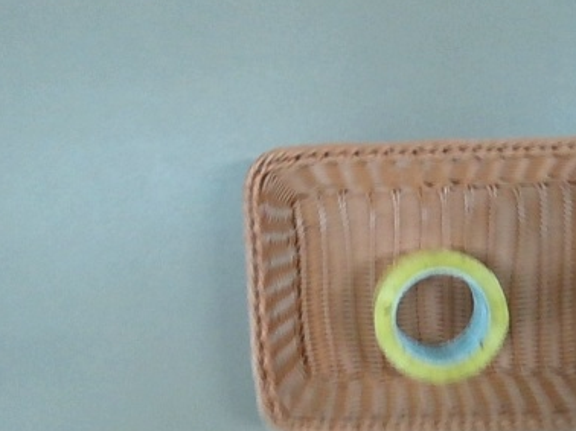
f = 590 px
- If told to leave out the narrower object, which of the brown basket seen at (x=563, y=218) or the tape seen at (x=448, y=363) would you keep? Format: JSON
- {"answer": "the brown basket"}
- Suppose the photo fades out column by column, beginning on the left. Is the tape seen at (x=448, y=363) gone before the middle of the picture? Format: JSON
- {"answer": "no"}
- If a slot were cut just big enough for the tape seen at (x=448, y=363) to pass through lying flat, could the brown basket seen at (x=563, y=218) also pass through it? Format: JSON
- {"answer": "no"}
